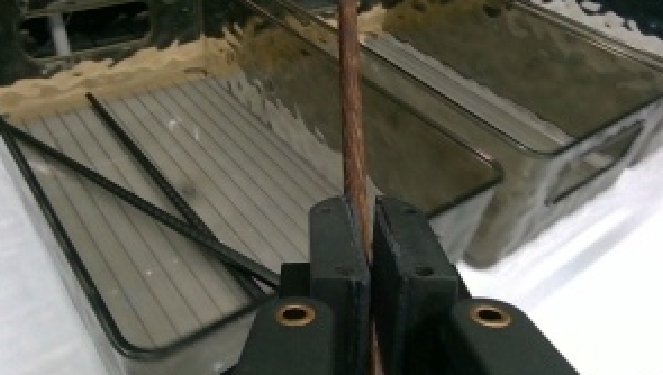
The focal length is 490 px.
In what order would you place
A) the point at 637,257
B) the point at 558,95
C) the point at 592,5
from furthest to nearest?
1. the point at 592,5
2. the point at 558,95
3. the point at 637,257

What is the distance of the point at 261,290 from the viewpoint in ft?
0.75

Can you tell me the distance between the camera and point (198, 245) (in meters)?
0.25

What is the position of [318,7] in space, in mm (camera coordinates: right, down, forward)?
(-12, -153, 421)

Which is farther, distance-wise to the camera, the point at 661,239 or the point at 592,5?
the point at 592,5

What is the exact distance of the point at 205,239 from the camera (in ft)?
0.81

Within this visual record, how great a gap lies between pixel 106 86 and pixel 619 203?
35.1cm

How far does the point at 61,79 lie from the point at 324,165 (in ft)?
0.60

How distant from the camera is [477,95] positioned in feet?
1.31

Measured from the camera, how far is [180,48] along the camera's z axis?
13.94 inches

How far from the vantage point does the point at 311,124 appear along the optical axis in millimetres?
291

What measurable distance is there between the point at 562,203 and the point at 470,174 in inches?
3.54

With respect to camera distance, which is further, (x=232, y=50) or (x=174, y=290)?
(x=232, y=50)

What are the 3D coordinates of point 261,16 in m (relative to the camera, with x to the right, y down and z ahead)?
(-0.041, -0.101, 0.291)

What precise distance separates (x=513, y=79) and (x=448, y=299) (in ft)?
1.13

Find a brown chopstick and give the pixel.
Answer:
(351, 106)

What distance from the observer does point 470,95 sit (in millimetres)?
400

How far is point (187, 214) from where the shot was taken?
25.9cm
